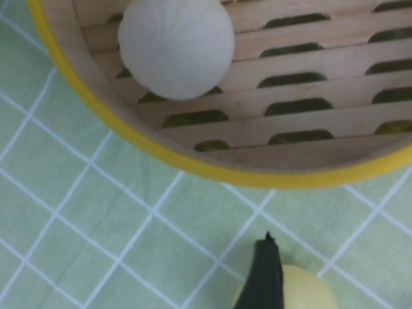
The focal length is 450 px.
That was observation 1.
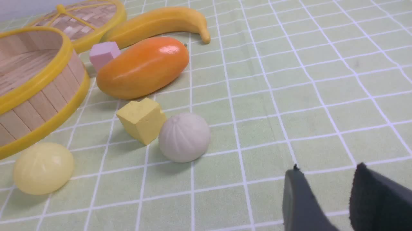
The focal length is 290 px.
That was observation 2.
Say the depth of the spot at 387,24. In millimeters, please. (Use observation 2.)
399
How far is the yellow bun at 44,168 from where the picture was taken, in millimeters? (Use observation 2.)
276
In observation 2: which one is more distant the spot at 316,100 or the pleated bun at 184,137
spot at 316,100
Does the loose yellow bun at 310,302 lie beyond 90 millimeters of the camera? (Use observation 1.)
yes
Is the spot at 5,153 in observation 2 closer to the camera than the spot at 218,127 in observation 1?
no
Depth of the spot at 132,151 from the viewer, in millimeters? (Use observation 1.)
270
